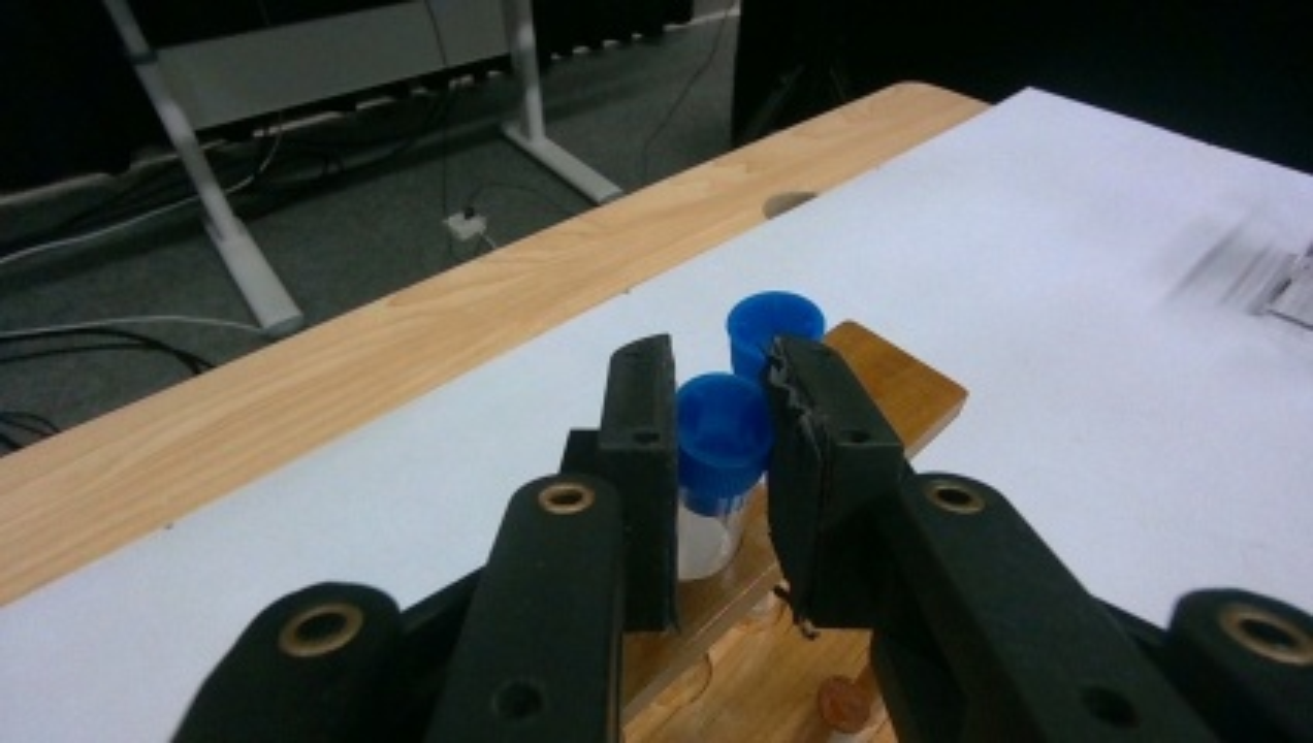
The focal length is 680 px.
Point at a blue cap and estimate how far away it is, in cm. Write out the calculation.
Pixel: (723, 413)
Opposite edges: (722, 372), (727, 499)
Apparent size = sqrt((727 - 722)**2 + (499 - 372)**2) = 127 px
Physical size ~ 1.8 cm
Distance from the camera = focal length * physical size / apparent size = 680 * 1.8 / 127 = 9.6 cm
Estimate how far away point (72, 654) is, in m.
0.19
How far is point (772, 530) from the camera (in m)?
0.09
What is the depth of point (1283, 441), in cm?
25.8
